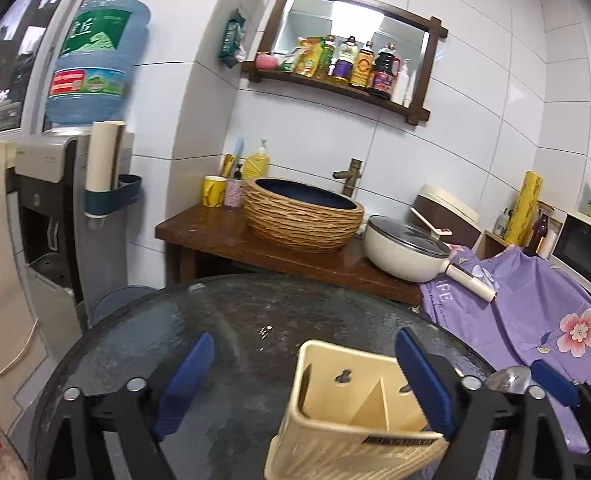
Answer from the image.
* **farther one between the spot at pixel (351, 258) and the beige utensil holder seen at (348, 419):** The spot at pixel (351, 258)
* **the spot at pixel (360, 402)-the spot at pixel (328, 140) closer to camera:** The spot at pixel (360, 402)
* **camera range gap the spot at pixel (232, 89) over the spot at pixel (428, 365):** 81.5 centimetres
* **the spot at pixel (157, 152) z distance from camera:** 65.8 centimetres
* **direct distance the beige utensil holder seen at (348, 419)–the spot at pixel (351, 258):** 60.7 centimetres
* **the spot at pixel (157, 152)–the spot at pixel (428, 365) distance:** 80.1 centimetres
